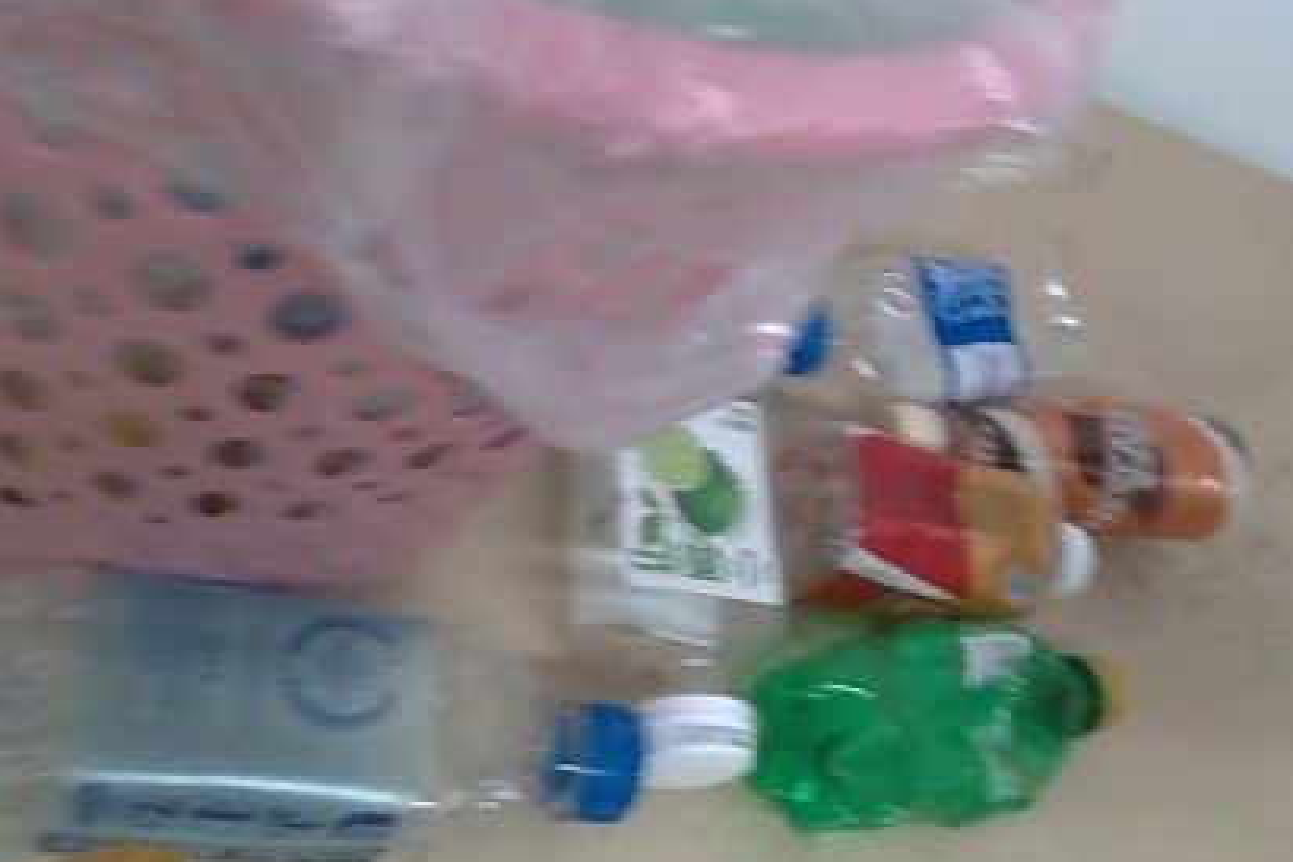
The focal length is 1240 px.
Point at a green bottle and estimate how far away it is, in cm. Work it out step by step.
Location: (945, 724)
Edge pixels: (934, 621), (943, 821)
Apparent span = √((943 − 934)² + (821 − 621)²) = 200 px
True span ≈ 6.4 cm
Depth = focal length × true span / apparent span = 1240 × 6.4 / 200 = 39.7 cm
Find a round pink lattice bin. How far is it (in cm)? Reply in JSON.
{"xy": [64, 353], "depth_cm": 21.1}
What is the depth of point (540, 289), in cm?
17.7
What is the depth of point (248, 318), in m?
0.197
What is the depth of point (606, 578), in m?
0.371
